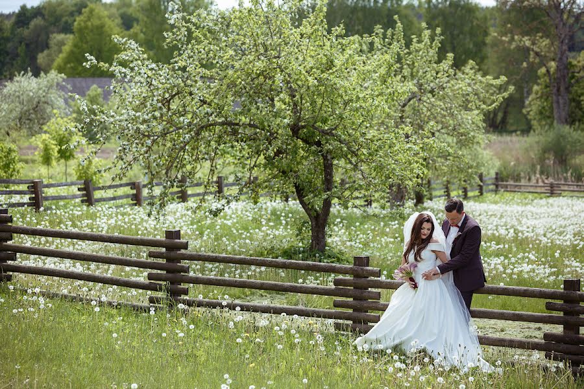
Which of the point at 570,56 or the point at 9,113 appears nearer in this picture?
the point at 9,113

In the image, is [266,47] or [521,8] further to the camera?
[521,8]

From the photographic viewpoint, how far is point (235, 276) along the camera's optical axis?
13.4 meters

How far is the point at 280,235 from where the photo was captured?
18.6m

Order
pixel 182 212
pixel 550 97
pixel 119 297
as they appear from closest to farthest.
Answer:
pixel 119 297 → pixel 182 212 → pixel 550 97

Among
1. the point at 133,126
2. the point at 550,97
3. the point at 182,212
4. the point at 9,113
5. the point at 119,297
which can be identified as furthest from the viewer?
the point at 550,97

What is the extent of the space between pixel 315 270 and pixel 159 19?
216 feet

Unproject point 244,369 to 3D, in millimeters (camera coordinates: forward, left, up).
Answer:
(7406, 571, -2093)

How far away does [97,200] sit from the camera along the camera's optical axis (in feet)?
79.1

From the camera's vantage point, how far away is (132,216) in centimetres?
1914

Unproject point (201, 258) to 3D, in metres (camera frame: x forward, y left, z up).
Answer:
(9.84, 1.44, -1.02)

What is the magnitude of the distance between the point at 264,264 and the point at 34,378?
3.82m

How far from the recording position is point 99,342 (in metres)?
8.04

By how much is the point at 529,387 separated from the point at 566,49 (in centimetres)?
4770

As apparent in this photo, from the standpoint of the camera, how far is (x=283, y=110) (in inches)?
575

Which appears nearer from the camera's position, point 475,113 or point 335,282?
point 335,282

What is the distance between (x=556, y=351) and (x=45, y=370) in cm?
651

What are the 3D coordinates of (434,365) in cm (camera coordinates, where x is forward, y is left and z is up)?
(792, -182, -220)

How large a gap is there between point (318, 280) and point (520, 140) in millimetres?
39414

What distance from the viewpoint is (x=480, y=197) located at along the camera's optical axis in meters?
37.1

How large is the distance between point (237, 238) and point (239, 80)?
542 cm

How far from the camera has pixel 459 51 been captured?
71000mm

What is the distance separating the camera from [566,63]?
49938 millimetres
